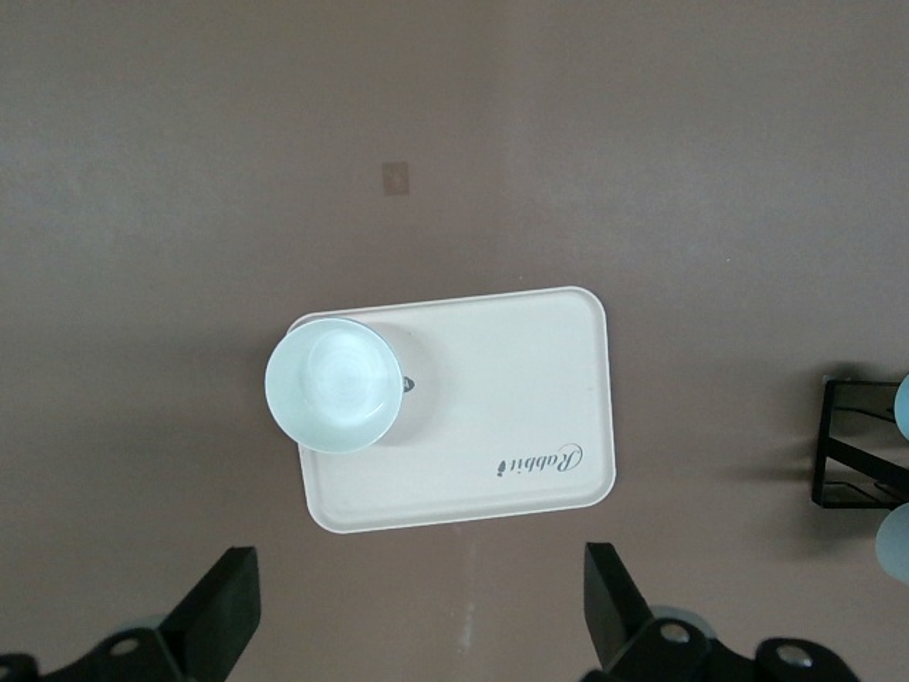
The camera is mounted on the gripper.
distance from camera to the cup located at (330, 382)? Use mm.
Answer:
516 millimeters
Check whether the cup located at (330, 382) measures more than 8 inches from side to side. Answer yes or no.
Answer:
no
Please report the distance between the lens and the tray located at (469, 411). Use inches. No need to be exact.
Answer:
21 inches
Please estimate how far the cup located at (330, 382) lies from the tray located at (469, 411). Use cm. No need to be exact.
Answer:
14 centimeters
